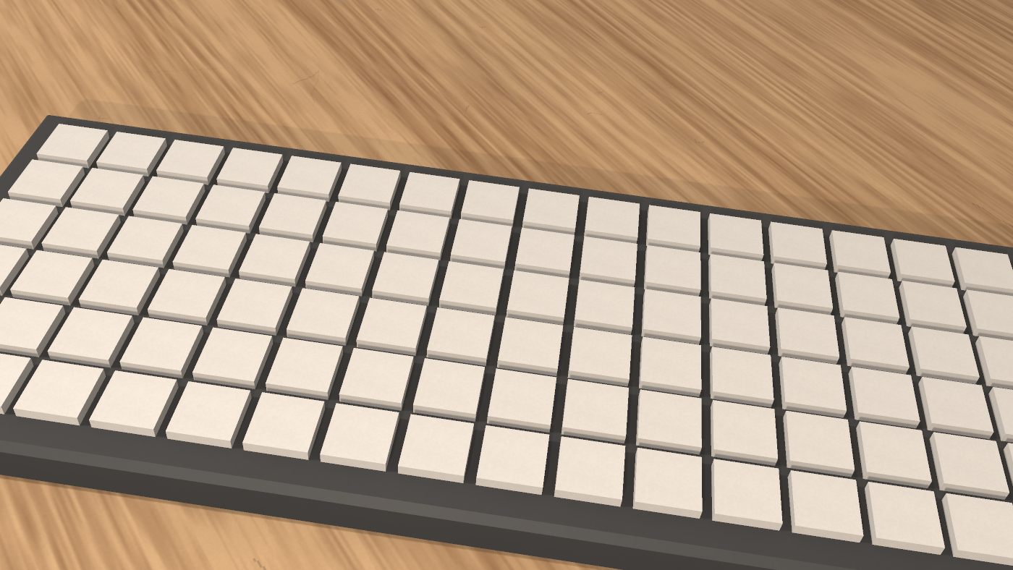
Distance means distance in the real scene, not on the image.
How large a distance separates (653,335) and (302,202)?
0.369ft

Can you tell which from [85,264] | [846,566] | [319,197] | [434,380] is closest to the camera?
[846,566]

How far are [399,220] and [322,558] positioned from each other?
4.18 inches

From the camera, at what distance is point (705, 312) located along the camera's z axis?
0.984 feet

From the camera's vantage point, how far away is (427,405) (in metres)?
0.27

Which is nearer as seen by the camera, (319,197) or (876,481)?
(876,481)

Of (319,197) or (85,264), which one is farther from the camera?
(319,197)

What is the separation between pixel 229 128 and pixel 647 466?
20.0 cm

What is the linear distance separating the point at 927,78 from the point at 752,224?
153 millimetres

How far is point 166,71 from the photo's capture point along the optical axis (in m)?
0.39

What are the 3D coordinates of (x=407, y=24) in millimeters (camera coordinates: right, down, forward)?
(-40, -106, 426)

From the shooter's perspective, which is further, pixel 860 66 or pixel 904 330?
pixel 860 66

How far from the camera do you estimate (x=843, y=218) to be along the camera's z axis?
0.36 metres

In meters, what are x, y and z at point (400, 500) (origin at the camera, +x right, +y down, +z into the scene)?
(-0.025, 0.051, 0.248)

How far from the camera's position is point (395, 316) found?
0.29 meters

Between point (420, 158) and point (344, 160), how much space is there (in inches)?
1.37

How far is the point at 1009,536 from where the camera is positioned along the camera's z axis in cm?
24.9

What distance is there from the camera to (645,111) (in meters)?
0.39

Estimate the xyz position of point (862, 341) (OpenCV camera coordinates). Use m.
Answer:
(0.099, 0.016, 0.292)

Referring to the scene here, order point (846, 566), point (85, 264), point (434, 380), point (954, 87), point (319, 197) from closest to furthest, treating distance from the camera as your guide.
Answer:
1. point (846, 566)
2. point (434, 380)
3. point (85, 264)
4. point (319, 197)
5. point (954, 87)

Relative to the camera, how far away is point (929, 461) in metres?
0.27

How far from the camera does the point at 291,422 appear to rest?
25.8cm

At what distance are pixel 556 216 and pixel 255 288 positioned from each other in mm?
93
